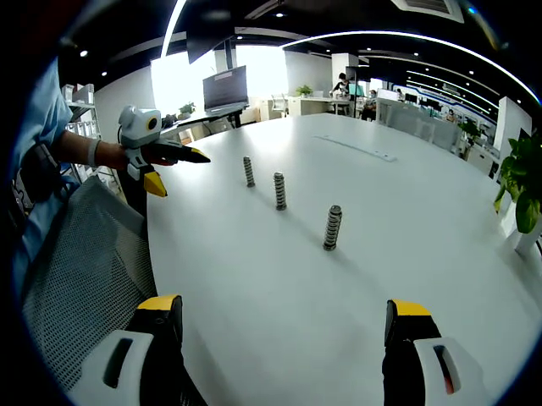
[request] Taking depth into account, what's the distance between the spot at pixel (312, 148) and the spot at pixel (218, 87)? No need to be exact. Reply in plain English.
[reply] Roughly 33 inches in a straight line.
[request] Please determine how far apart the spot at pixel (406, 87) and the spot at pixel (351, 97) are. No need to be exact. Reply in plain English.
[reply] About 54 inches apart.
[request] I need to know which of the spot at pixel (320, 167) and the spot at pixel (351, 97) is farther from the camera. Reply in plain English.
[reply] The spot at pixel (351, 97), it's more distant.
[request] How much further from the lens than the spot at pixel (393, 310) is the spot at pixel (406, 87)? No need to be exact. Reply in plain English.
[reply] My estimate is 90 inches.
